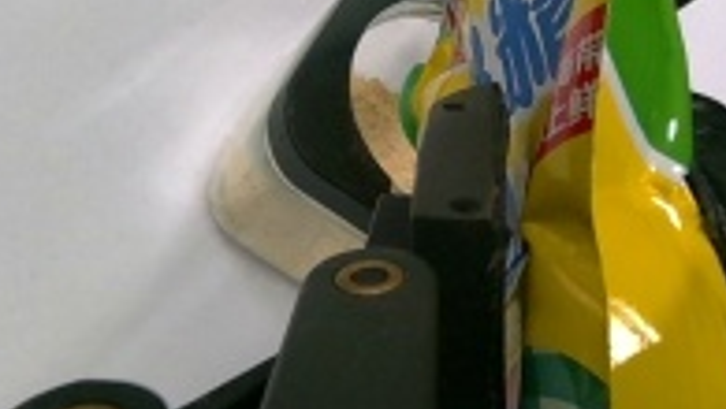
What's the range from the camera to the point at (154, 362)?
23.6 cm
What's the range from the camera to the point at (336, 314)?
7.2 cm
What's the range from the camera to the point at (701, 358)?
7.0 cm
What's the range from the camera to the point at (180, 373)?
23.8 cm
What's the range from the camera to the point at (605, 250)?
7.3 cm
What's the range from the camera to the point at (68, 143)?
24.1 cm
